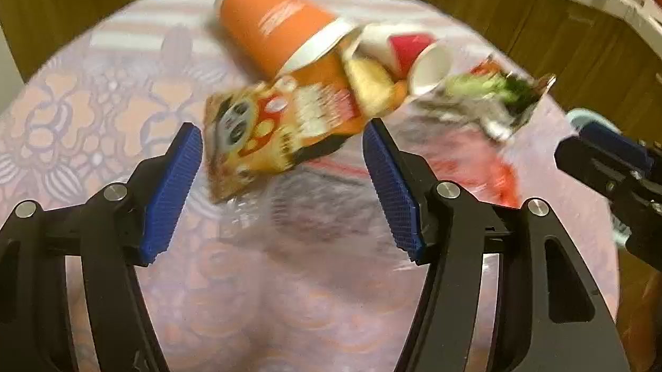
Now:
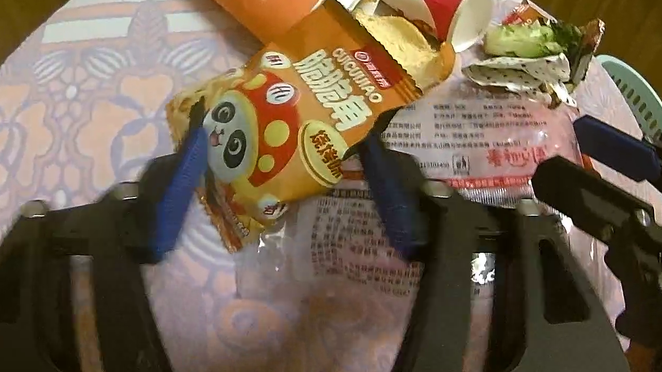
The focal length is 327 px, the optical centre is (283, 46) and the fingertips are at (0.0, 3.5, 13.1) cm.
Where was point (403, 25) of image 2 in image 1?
[374, 68]
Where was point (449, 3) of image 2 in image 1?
[413, 54]
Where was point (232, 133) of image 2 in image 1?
[240, 122]
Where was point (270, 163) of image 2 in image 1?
[253, 144]
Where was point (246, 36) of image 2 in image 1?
[251, 64]
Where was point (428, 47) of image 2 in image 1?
[390, 87]
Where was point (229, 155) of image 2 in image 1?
[233, 136]
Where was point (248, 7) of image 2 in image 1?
[254, 42]
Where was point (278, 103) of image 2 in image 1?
[273, 110]
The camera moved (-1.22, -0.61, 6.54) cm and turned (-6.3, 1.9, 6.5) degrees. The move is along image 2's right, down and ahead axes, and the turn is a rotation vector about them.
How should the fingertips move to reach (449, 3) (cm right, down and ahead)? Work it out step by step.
Match in image 1: (413, 54)
Lens distortion: too large to triangulate
Depth ≈ 19.9 cm
Right of the camera ≈ 11.2 cm
Down from the camera ≈ -2.9 cm
From the fingertips = (right, down, depth) - fingertips = (11.2, -2.9, 19.9) - (0.0, 3.5, 13.1) = (11.2, -6.4, 6.8) cm
Is that point where the fingertips would close? no
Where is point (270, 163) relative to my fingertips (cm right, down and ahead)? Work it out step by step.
Match in image 1: (253, 144)
Lens distortion: small
Corrected for the turn = (253, 144) rotated by (6.3, -1.9, -6.5) degrees = (252, 109)
Shift in y = 109 - 163 = -54 px
Pixels from centre = 109 - 46 = 63 px
Depth = (focal length · move down - pixels from centre · move ahead) / shift = (327 · (-0.61) - 63 · 6.54) / (-54) = (-199.47 - 412.02) / (-54) = -611.49 / (-54) = 11.3 cm
Right of the camera ≈ -0.5 cm
Down from the camera ≈ 4.2 cm
From the fingertips = (right, down, depth) - fingertips = (-0.5, 4.2, 11.3) - (0.0, 3.5, 13.1) = (-0.5, 0.7, -1.8) cm
Is that point where the fingertips would close? yes
